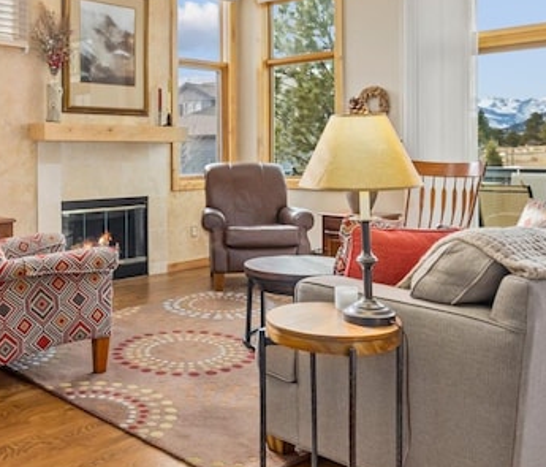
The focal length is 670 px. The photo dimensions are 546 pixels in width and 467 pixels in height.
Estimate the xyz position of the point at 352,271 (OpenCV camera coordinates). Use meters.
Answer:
(0.30, 0.14, 2.49)

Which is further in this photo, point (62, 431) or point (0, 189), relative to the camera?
point (0, 189)

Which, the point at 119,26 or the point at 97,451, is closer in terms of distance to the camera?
the point at 97,451

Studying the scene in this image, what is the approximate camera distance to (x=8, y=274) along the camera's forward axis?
10.3 feet

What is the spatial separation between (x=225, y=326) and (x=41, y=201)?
2143mm

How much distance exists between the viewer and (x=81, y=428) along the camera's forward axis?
2.83 m

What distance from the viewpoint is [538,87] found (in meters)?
4.82

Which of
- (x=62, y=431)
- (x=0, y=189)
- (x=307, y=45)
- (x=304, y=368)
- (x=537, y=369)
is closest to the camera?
(x=537, y=369)

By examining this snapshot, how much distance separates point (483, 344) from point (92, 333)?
219cm

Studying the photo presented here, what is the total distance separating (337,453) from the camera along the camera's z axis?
7.30 feet

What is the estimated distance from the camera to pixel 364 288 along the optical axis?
194 centimetres

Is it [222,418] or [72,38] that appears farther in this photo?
[72,38]

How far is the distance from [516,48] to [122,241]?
3.69m

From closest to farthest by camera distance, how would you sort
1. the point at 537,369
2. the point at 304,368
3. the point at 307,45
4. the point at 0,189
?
1. the point at 537,369
2. the point at 304,368
3. the point at 0,189
4. the point at 307,45

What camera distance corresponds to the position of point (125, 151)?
5966 millimetres

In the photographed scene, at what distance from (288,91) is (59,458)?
468cm

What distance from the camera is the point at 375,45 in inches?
224

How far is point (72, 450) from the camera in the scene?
2.64 m

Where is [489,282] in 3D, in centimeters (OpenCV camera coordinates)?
(61, 14, 185)

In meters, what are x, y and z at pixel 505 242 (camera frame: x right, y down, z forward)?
(0.66, 0.03, 1.85)

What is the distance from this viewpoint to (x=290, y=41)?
6.48 metres

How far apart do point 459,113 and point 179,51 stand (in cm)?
283

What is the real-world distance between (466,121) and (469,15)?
2.70ft
